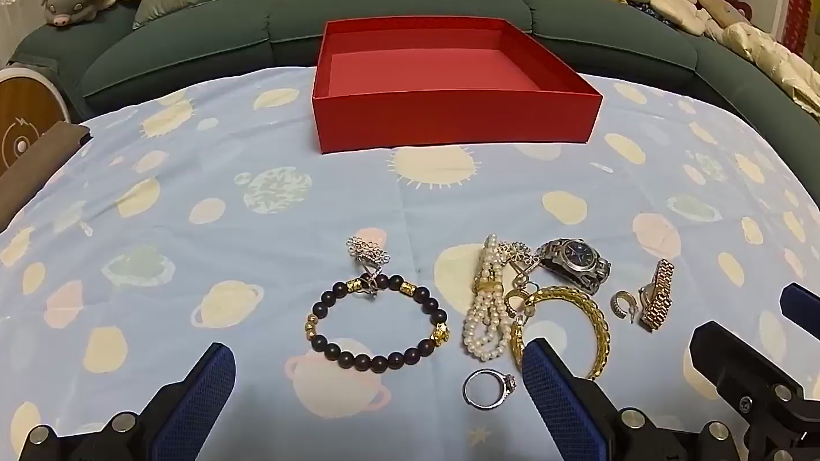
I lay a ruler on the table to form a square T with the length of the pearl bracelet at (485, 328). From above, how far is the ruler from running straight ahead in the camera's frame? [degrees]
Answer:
approximately 83°
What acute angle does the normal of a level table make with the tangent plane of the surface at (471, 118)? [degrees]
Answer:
approximately 1°
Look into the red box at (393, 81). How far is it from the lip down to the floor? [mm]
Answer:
approximately 47mm
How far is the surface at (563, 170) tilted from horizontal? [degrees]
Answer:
approximately 0°
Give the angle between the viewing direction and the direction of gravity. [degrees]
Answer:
approximately 42°
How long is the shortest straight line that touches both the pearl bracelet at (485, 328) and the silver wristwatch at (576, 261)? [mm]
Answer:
approximately 20mm
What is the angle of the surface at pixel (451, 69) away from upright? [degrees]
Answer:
approximately 89°
